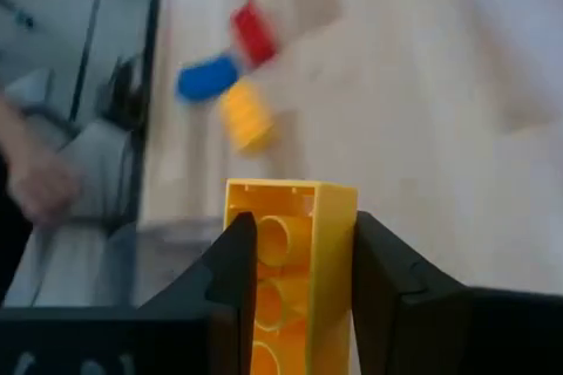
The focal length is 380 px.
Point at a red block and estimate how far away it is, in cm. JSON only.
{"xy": [257, 45], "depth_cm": 34.9}
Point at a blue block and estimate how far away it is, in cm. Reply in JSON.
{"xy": [208, 77], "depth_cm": 36.7}
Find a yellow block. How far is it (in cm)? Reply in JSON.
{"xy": [244, 113], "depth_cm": 32.2}
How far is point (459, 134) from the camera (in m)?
0.246
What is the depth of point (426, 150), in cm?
25.4
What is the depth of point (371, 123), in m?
0.281
